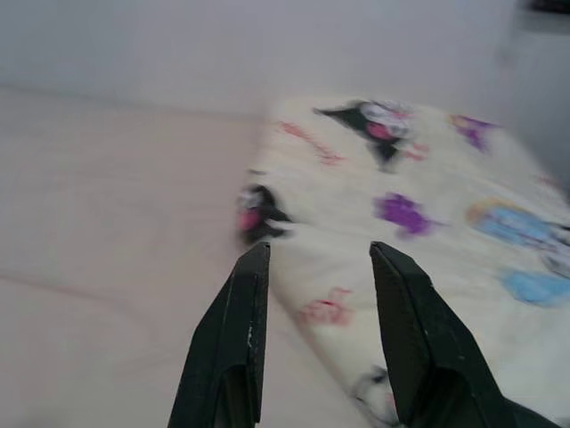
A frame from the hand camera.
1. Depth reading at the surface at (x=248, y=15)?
79.1 centimeters
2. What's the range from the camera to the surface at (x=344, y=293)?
41.7 centimeters
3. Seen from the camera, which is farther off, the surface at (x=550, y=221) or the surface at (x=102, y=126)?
the surface at (x=102, y=126)
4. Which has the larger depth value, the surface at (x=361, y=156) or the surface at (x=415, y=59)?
the surface at (x=415, y=59)
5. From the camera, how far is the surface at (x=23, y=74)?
85.4 centimeters
